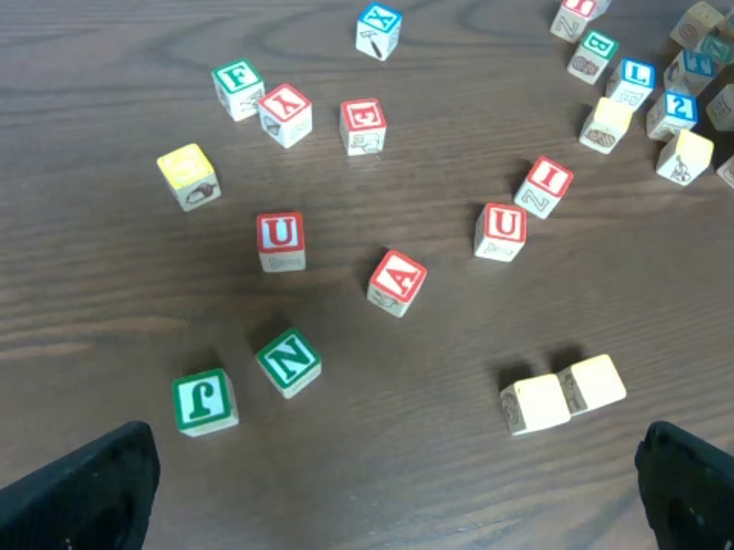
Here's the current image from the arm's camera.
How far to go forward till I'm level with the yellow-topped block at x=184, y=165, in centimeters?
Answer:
27.2 cm
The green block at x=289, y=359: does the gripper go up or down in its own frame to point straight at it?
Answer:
Down
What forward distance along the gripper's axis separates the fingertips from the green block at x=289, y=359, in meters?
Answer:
0.176 m
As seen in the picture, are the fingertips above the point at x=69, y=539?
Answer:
Yes
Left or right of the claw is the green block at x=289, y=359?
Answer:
Left
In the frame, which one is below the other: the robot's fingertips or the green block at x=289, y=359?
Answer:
The robot's fingertips
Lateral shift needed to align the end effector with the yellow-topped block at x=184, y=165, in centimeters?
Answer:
14.6 cm left
